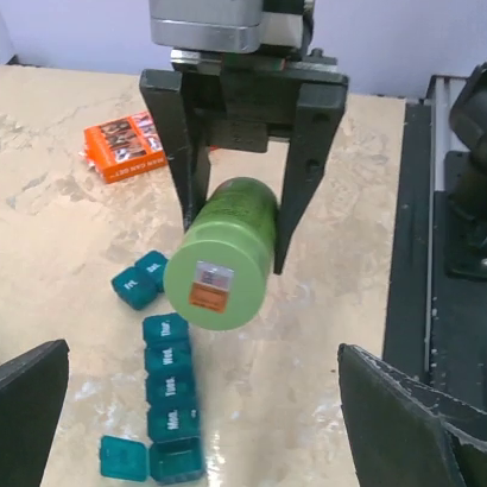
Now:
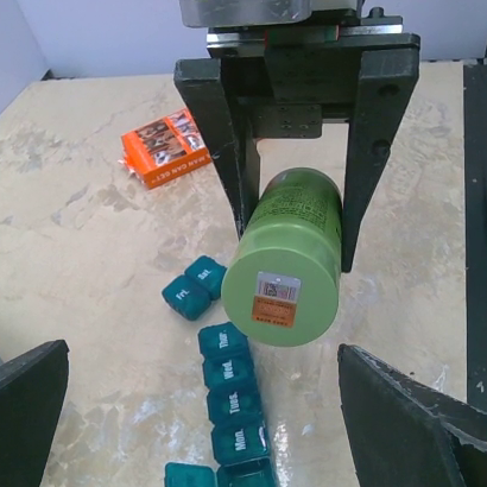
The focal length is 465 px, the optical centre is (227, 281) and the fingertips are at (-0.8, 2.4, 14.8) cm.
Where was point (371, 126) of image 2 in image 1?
[306, 147]
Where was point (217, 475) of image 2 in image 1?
[149, 451]
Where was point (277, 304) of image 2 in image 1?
[212, 291]
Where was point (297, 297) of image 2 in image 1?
[229, 286]
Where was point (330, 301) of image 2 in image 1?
[258, 292]
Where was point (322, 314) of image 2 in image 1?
[250, 303]
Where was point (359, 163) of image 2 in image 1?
[294, 178]
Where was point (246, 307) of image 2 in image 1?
[184, 292]
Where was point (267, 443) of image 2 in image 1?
[198, 425]
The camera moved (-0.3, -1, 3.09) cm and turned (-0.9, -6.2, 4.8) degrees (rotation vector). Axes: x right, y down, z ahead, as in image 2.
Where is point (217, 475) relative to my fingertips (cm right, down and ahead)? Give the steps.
In image 1: (149, 451)
Lens distortion: small
With the camera's turn undone = (149, 451) rotated by (0.9, 6.2, -4.8) degrees = (214, 445)
Disparity in y = 445 - 475 = -30 px
Pixels from centre = 445 - 281 = 164 px
Depth = (focal length * move down - pixels from centre * move ahead) / disparity = (465 * (-1) - 164 * 3.09) / (-30) = (-465 - 506.76) / (-30) = -971.76 / (-30) = 32.4 cm
Right of the camera = (x - centre x) * depth / focal length = (217 - 227) * 32.4 / 465 = -0.7 cm
Down from the camera = (y - centre y) * depth / focal length = (475 - 281) * 32.4 / 465 = 13.5 cm
From the fingertips = (right, down, depth) - fingertips = (-0.7, 13.5, 32.4) - (-0.8, 2.4, 14.8) = (0.1, 11.1, 17.6) cm
Between the fingers? no
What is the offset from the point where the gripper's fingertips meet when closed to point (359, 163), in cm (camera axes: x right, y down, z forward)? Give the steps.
In image 1: (294, 178)
Lens distortion: small
With the camera's turn undone = (294, 178) rotated by (0.9, 6.2, -4.8) degrees = (337, 161)
Disparity in x = 337 - 359 = -22 px
Pixels from centre = 337 - 227 = 110 px
Depth = (focal length * move right - pixels from centre * move ahead) / disparity = (465 * (-0.3) - 110 * 3.09) / (-22) = (-139.5 - 339.9) / (-22) = -479.4 / (-22) = 21.8 cm
Right of the camera = (x - centre x) * depth / focal length = (359 - 227) * 21.8 / 465 = 6.2 cm
Down from the camera = (y - centre y) * depth / focal length = (163 - 281) * 21.8 / 465 = -5.5 cm
From the fingertips = (right, down, depth) - fingertips = (6.2, -5.5, 21.8) - (-0.8, 2.4, 14.8) = (7.0, -7.9, 7.0) cm
Between the fingers? no
